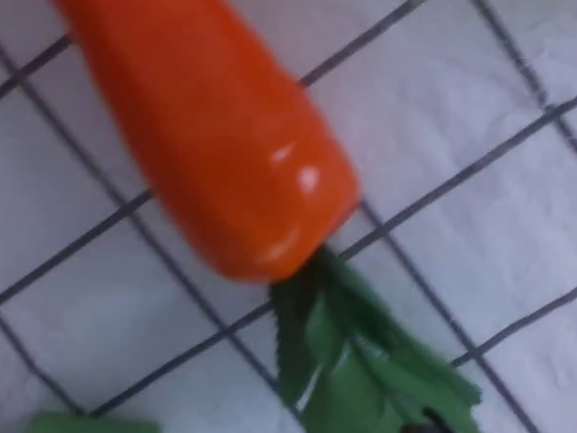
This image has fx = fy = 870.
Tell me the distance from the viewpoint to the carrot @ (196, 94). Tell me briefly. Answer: Roughly 180 millimetres from the viewpoint.
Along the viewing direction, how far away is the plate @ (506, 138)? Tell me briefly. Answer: This image doesn't seem to have a plate in it.
